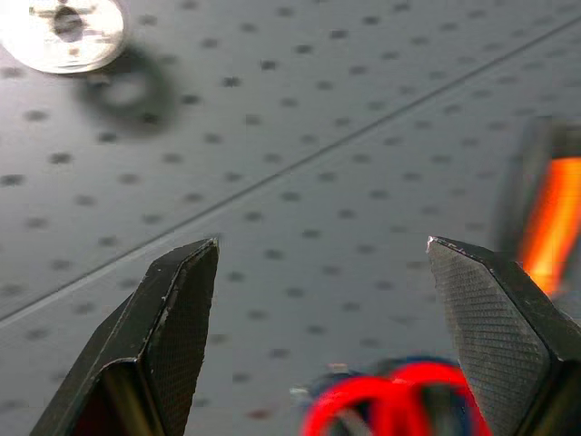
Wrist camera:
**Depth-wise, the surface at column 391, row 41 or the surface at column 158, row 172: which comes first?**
surface at column 158, row 172

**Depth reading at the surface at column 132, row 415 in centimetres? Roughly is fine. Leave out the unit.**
6

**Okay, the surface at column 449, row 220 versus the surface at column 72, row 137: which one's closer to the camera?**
surface at column 72, row 137

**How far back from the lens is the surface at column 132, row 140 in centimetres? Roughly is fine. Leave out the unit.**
21

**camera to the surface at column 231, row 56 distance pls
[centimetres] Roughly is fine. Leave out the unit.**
23

